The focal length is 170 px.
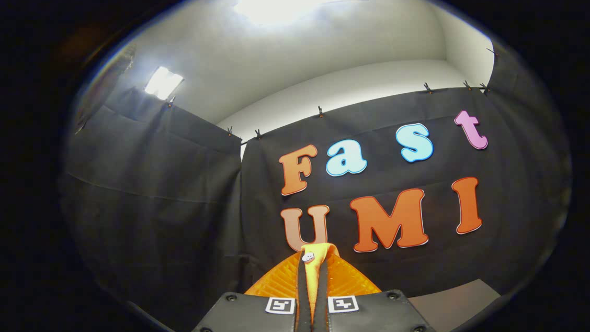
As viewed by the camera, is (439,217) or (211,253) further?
(211,253)

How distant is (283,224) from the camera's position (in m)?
1.047

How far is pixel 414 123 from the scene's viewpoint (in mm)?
854

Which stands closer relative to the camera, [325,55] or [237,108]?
[325,55]

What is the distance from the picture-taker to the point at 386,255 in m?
0.648

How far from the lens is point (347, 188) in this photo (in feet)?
3.021

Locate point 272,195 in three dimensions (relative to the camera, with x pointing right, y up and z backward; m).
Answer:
(-0.163, -0.231, -1.186)

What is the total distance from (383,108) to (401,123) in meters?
0.196

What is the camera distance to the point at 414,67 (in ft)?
4.295

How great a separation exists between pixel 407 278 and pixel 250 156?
4.796 ft

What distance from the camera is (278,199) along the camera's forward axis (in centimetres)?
114.1

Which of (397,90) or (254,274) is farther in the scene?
(397,90)

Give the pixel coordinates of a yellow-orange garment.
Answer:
(314,265)

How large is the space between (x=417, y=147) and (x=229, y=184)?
49.33 inches

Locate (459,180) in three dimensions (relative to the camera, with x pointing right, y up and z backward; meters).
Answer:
(0.852, -0.057, -0.584)

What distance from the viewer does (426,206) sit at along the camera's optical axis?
2.116ft

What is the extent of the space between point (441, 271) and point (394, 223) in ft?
1.400

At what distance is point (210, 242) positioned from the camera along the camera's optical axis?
835 millimetres
